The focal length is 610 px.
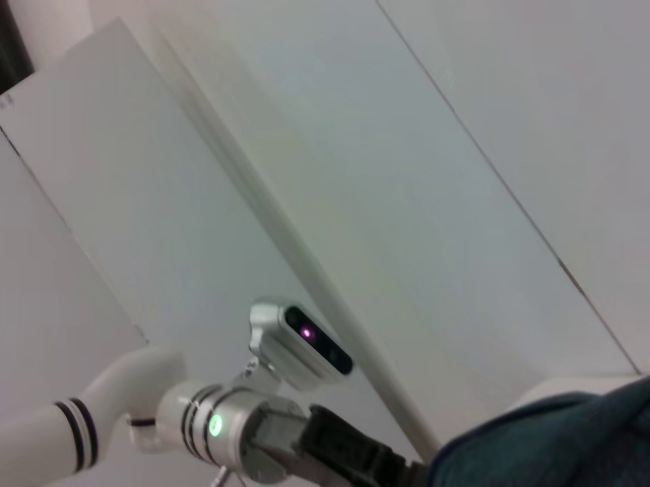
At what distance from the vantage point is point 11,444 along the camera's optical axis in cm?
43.9

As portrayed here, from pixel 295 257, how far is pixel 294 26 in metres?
0.585

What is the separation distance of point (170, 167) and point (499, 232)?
84.3 cm

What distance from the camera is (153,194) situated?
134.1 centimetres

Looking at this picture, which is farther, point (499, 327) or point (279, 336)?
point (499, 327)

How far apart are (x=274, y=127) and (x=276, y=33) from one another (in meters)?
0.208

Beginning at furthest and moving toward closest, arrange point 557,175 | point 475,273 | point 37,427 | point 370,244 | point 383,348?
point 383,348, point 370,244, point 475,273, point 557,175, point 37,427

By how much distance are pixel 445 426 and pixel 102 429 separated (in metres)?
0.818

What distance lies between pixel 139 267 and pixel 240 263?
0.736ft

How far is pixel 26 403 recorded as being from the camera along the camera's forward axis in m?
1.406

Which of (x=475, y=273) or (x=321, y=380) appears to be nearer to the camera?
(x=321, y=380)

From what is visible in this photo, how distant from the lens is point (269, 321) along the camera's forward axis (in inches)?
17.79

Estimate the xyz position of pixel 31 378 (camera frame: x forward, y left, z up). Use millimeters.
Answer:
(1403, 677, -302)

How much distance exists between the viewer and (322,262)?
48.18 inches

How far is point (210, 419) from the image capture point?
0.431 m

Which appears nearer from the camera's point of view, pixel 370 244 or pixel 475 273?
pixel 475 273

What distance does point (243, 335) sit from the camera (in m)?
1.387

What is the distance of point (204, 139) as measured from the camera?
1.346 metres

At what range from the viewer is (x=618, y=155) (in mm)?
522

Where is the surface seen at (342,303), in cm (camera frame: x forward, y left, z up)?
(125.8, -2.2, -12.0)

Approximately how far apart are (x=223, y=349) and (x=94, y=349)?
29.5cm

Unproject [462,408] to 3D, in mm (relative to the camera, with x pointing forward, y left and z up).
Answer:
(1057, -223, -279)

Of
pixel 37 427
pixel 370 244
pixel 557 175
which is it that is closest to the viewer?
pixel 37 427
